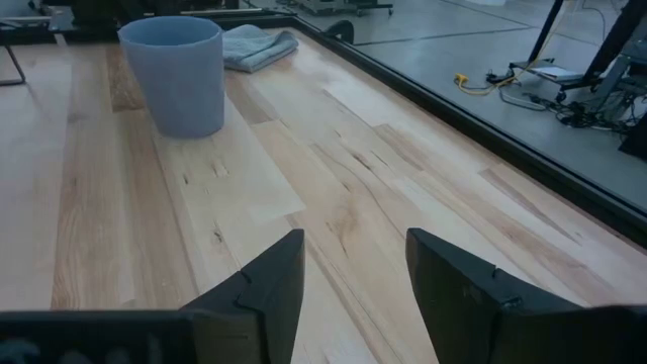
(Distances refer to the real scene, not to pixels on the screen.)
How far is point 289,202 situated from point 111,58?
0.43 m

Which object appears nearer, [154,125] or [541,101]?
[154,125]

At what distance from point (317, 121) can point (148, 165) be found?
0.19 metres

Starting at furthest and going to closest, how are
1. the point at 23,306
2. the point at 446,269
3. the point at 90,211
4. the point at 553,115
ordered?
the point at 553,115
the point at 90,211
the point at 23,306
the point at 446,269

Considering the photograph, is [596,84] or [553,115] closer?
[553,115]

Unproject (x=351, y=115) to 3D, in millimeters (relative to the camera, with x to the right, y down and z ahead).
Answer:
(33, -84, 408)

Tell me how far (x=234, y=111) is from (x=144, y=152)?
0.12m

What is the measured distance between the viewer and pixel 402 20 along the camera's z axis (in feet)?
13.91

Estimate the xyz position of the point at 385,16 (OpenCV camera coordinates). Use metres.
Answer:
(0.808, -2.221, 4.336)

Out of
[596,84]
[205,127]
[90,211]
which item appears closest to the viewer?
[90,211]

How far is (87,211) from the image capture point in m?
0.25

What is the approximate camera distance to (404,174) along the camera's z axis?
32.0cm

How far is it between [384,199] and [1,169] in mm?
338

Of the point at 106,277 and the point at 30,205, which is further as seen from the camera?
the point at 30,205

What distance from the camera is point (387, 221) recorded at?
0.881 ft

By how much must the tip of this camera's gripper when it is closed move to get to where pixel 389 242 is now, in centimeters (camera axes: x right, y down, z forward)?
(3.9, 2.6, 14.2)

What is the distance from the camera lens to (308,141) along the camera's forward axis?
356mm

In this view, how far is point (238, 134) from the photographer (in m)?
0.35

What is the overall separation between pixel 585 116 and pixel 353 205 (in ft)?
9.57

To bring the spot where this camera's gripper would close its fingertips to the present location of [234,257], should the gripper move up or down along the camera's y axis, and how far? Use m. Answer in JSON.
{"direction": "down", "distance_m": 0.033}

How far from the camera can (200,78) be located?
1.004 ft

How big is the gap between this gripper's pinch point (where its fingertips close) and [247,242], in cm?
15.1

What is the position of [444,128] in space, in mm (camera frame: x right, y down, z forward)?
(146, -67, 399)

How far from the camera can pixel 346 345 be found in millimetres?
188

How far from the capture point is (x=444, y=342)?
8.0cm

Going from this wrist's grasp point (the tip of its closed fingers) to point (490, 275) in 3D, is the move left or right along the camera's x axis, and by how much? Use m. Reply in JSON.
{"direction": "right", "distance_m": 0.025}

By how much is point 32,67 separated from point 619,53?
3480 mm
